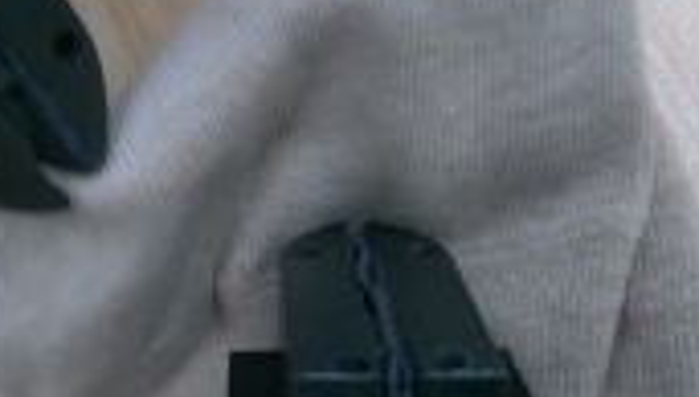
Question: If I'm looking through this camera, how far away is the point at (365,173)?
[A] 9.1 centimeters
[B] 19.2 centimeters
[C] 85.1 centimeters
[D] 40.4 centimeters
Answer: [A] 9.1 centimeters

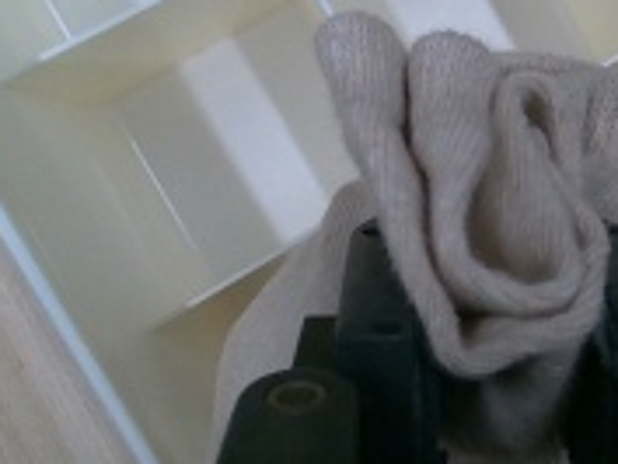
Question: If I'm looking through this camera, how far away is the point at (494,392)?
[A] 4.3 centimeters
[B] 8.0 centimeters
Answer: [B] 8.0 centimeters

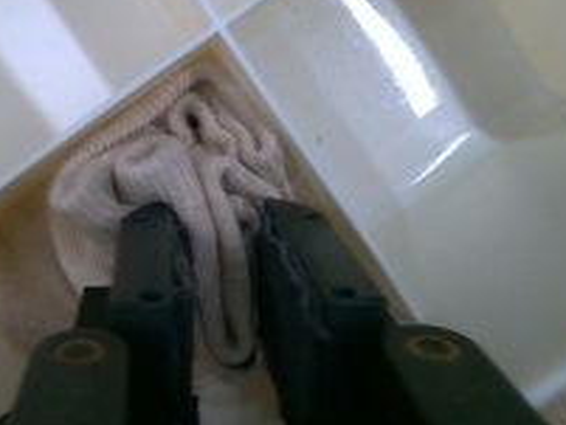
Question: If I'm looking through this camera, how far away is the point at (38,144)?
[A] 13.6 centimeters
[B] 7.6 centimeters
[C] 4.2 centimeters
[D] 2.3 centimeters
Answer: [A] 13.6 centimeters

